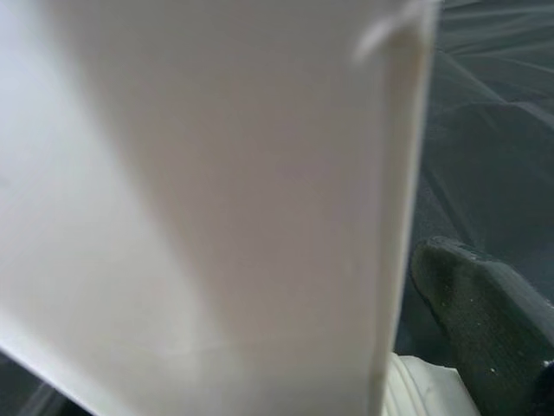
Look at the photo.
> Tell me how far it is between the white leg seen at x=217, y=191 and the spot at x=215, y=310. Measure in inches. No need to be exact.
1
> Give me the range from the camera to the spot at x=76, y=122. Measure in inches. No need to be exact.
2
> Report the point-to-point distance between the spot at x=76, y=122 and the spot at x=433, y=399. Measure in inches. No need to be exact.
3
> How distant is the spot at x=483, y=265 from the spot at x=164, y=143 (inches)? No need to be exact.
3
